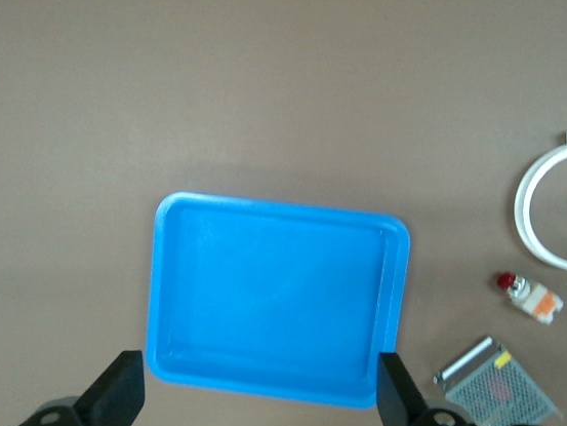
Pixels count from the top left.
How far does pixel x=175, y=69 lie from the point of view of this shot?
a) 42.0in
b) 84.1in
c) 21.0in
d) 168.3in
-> c
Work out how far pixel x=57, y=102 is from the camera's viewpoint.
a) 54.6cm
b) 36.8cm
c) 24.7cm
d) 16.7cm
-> a
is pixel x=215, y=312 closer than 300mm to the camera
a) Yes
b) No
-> b
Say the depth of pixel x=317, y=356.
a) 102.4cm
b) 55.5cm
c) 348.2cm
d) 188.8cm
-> b
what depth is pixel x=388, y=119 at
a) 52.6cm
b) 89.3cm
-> a
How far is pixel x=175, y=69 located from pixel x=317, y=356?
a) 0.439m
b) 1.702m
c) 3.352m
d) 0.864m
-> a
